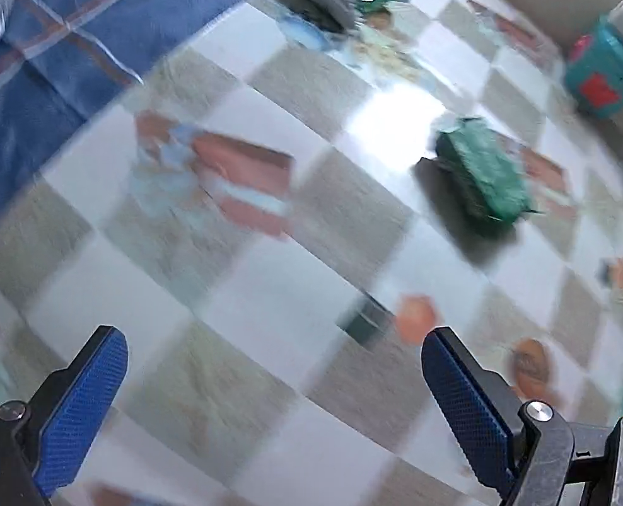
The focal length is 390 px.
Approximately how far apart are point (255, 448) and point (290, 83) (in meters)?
0.210

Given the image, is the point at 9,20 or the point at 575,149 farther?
the point at 575,149

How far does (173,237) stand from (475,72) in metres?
0.269

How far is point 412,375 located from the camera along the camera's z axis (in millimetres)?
202

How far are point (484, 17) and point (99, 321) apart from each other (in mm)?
419

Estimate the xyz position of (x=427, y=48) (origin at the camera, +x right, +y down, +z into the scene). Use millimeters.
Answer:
(97, -161, 271)

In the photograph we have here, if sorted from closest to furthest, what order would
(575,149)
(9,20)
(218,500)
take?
(218,500)
(9,20)
(575,149)

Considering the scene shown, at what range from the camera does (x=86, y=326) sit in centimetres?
16.3

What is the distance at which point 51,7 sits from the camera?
19.5cm

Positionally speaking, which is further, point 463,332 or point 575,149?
point 575,149

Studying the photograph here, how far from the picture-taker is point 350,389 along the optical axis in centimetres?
19.2

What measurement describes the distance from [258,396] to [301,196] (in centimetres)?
10.7

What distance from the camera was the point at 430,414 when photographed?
20.0cm

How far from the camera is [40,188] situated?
17.0 centimetres

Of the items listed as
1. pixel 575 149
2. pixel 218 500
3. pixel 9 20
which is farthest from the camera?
pixel 575 149

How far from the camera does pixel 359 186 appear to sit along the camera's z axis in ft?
0.725

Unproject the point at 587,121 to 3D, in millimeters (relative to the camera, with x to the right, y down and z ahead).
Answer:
(300, -130, 320)

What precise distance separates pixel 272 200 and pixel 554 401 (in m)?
0.242

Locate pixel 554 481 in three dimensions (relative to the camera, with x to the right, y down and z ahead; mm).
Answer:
(46, 43, 53)

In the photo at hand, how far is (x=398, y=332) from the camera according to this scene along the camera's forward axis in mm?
206

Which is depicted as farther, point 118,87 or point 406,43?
point 406,43

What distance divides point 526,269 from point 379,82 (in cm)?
16.5

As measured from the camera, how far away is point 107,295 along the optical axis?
169mm
